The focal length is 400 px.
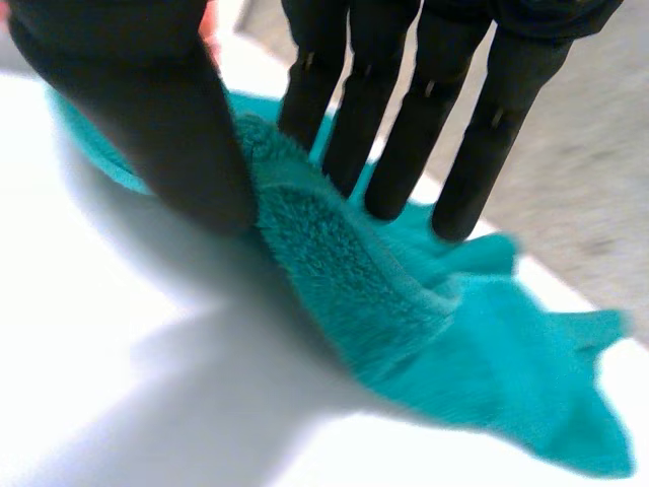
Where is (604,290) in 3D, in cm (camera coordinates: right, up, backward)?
(38.9, -6.9, -54.2)

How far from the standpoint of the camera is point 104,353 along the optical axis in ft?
0.547

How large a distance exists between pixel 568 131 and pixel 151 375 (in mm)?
588

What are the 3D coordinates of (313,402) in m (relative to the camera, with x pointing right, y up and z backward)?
(-0.003, -0.079, -0.196)

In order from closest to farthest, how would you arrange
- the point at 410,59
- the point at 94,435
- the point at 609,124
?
1. the point at 94,435
2. the point at 609,124
3. the point at 410,59

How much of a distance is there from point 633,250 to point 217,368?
0.566 meters

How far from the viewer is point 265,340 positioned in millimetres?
207

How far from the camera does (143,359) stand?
0.565 feet

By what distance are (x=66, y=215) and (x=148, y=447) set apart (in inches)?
5.03

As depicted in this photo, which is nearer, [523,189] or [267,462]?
[267,462]

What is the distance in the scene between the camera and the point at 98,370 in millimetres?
161

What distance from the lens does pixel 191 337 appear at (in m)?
0.190

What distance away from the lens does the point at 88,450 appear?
141 millimetres

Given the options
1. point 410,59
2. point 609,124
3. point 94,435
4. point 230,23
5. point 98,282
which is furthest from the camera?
point 230,23

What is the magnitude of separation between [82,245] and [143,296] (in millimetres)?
42

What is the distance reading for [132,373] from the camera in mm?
166

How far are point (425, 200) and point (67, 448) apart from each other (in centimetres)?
48.9

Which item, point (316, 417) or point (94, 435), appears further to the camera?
point (316, 417)

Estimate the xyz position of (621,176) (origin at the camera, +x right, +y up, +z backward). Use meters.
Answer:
(0.389, 0.083, -0.513)

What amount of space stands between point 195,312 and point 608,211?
557 mm

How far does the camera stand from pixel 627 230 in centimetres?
51.8

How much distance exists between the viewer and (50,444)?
138 millimetres

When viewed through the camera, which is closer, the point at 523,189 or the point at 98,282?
the point at 98,282
